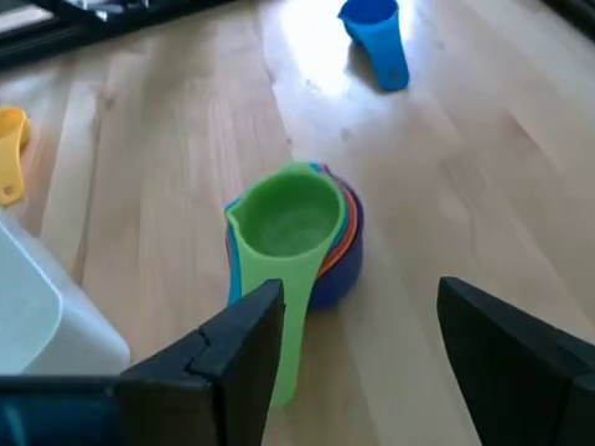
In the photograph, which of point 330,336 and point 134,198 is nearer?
point 330,336

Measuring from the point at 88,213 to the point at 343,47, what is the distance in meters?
0.304

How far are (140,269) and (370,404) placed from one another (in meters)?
0.197

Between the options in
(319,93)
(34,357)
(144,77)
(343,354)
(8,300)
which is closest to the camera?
(34,357)

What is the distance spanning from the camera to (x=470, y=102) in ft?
1.134

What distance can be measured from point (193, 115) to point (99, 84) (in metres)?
0.158

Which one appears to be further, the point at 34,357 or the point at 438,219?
the point at 438,219

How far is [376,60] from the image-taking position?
381 mm

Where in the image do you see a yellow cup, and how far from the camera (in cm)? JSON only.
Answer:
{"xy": [0, 146], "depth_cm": 42.1}

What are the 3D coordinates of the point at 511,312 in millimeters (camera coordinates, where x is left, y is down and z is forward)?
(-44, 18, 80)

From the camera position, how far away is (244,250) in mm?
219

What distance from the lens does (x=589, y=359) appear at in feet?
0.196

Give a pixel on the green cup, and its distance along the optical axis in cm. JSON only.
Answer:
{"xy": [293, 236], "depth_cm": 24.5}

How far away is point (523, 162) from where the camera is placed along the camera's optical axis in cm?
29.6

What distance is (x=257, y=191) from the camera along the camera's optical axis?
248mm

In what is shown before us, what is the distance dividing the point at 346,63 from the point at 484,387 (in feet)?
1.276

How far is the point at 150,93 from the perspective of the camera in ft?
1.495

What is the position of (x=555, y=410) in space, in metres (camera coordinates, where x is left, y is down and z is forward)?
(-0.039, 0.028, 0.058)

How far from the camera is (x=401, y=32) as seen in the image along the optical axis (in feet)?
1.398
